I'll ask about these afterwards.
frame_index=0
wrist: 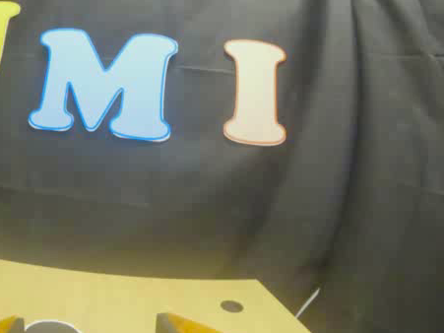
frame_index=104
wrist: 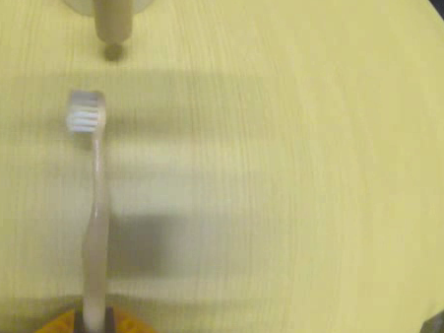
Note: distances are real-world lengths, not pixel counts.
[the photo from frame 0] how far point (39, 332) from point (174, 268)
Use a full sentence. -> The 3D distance between point (39, 332) and point (174, 268) comes to 50 cm.
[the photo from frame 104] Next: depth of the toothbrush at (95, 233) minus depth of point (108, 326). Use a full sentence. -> From the camera, the toothbrush at (95, 233) is more distant than point (108, 326) by 4 cm.
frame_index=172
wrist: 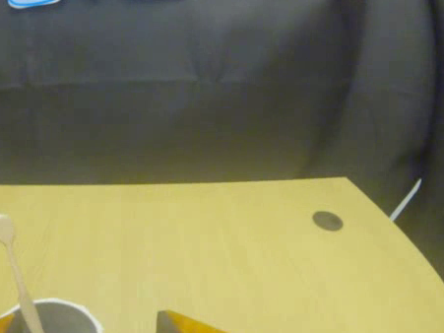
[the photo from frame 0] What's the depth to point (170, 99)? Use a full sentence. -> The camera sees point (170, 99) at a depth of 78 cm.
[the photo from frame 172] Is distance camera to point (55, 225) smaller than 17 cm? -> no
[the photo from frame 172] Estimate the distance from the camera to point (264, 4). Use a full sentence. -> The distance between the lens and point (264, 4) is 52 cm.
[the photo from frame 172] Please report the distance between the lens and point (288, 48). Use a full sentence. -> The photo places point (288, 48) at a depth of 56 cm.
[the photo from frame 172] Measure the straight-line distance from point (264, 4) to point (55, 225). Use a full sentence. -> As the crow flies, point (264, 4) to point (55, 225) is 55 cm.
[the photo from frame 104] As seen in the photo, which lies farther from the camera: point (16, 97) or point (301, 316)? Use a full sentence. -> For point (16, 97) versus point (301, 316), the deeper object is point (301, 316).
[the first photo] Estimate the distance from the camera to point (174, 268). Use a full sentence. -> The camera sees point (174, 268) at a depth of 81 cm.
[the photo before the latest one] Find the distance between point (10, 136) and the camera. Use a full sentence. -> From the lens, point (10, 136) is about 16 cm away.
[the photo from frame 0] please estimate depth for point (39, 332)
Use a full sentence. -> The camera is separated from point (39, 332) by 32 cm.
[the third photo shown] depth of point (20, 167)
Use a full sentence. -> From the look of it, point (20, 167) is 53 cm from the camera.
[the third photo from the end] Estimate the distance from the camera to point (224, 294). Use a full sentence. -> In camera coordinates, point (224, 294) has a depth of 71 cm.
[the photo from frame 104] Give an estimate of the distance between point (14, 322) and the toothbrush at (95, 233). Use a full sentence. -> A string stretched from point (14, 322) to the toothbrush at (95, 233) would measure 8 cm.
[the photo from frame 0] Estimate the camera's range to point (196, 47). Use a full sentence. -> From the lens, point (196, 47) is about 80 cm away.
